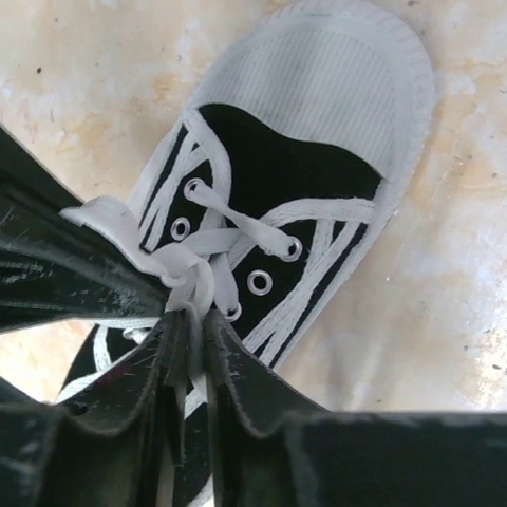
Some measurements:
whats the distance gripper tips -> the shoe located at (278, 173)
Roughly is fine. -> About 58 millimeters straight-line.
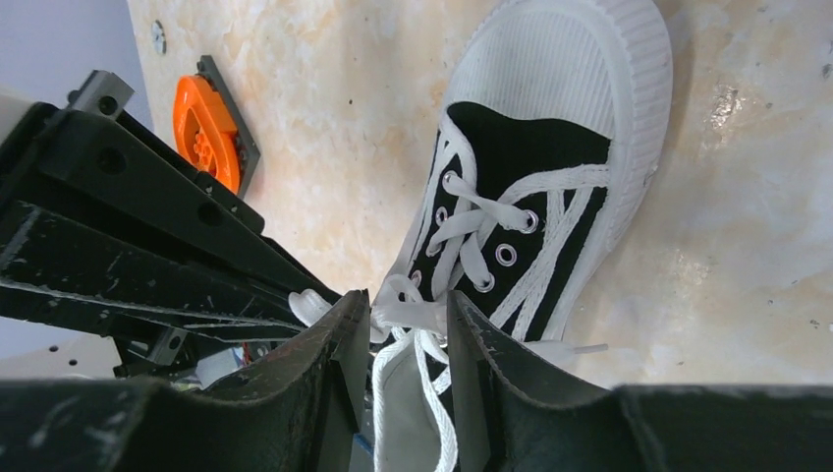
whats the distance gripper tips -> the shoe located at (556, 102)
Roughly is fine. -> About 84 millimeters straight-line.
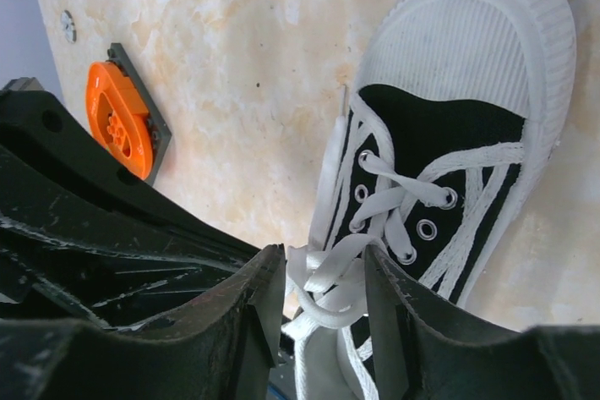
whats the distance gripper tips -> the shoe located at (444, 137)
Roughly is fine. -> About 66 millimeters straight-line.
